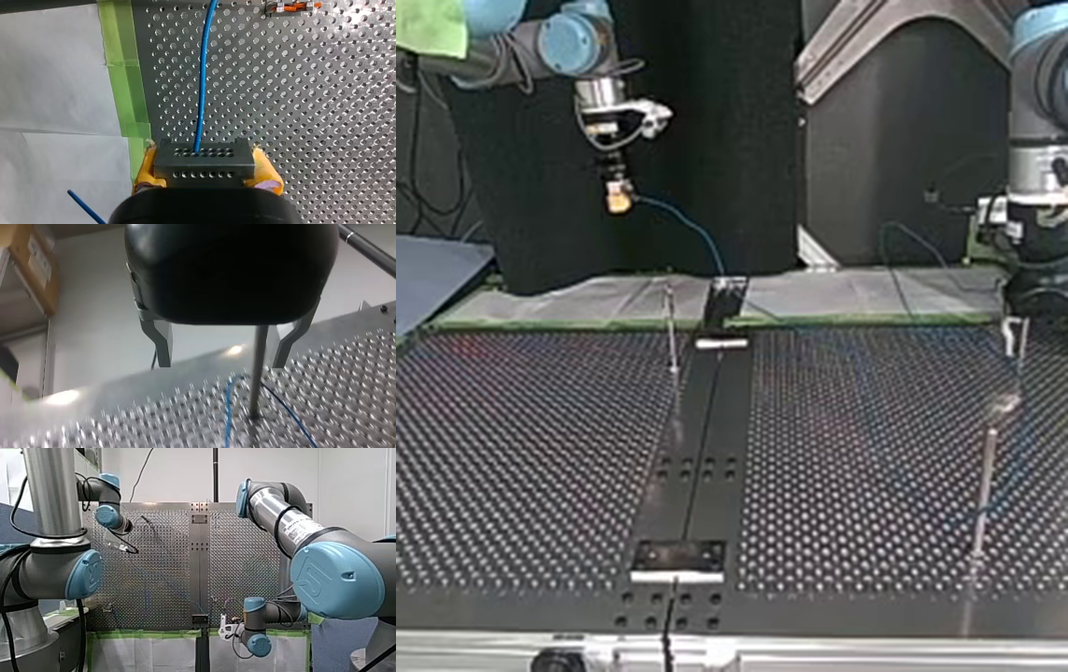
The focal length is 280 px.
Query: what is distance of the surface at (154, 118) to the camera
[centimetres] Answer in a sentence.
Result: The camera's distance to the surface at (154, 118) comes out to 46 cm.
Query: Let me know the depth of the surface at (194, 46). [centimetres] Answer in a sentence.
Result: The distance between the lens and the surface at (194, 46) is 41 cm.
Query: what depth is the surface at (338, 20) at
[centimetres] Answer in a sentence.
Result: The surface at (338, 20) lies at roughly 38 cm from the camera.
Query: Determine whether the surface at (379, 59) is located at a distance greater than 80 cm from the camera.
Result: No.
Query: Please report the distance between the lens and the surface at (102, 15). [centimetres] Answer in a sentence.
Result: From the viewpoint of this photo, the surface at (102, 15) is 41 cm away.
